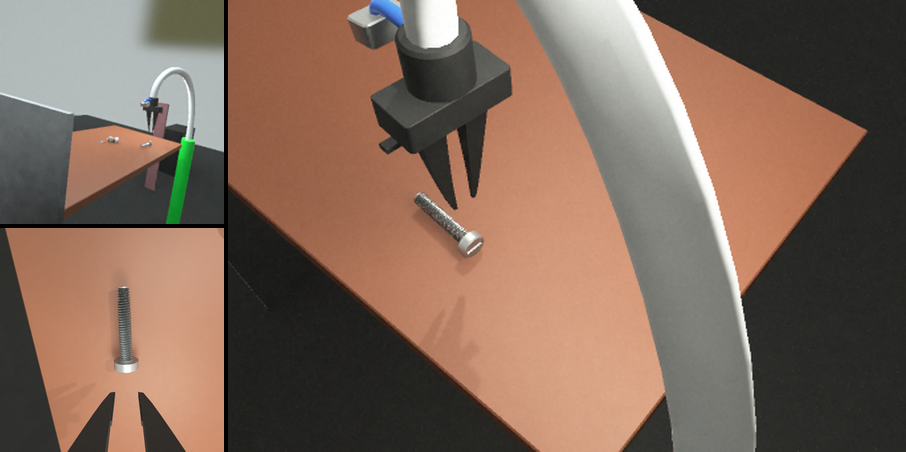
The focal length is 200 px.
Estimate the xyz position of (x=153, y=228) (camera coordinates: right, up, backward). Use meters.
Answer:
(0.044, 0.120, -0.211)

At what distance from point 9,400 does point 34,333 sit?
54.66 inches

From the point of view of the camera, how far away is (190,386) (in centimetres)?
25.3

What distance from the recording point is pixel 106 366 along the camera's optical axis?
0.853 ft

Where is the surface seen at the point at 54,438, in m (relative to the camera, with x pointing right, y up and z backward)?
(-0.414, -0.720, -1.475)

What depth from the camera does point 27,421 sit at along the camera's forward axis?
4.792 feet

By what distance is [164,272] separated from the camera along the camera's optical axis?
221mm

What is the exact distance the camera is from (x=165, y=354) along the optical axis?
246 mm

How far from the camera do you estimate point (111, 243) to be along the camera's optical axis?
221mm

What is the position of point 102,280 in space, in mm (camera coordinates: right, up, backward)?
(-10, 69, -232)

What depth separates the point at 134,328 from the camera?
242 mm

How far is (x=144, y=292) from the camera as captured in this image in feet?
0.754

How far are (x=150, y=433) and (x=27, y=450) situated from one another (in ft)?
5.718

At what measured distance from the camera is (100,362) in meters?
0.260

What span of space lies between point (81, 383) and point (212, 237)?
0.235 metres

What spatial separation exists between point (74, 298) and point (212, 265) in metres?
0.163

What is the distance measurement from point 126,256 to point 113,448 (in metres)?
0.264
